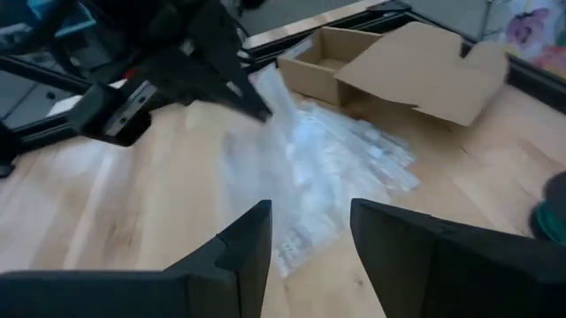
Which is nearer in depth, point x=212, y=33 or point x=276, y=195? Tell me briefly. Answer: Of point x=212, y=33 and point x=276, y=195, nearest the camera position is point x=212, y=33.
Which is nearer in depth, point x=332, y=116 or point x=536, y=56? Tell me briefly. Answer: Of point x=332, y=116 and point x=536, y=56, nearest the camera position is point x=332, y=116.
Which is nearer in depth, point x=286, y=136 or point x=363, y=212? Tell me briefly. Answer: Of point x=286, y=136 and point x=363, y=212, nearest the camera position is point x=363, y=212.
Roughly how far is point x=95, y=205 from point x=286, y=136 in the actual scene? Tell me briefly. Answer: The direct distance between point x=95, y=205 and point x=286, y=136 works out to 253 mm.
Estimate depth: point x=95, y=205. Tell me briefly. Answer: Relative to the camera, point x=95, y=205 sits at a depth of 353 mm.
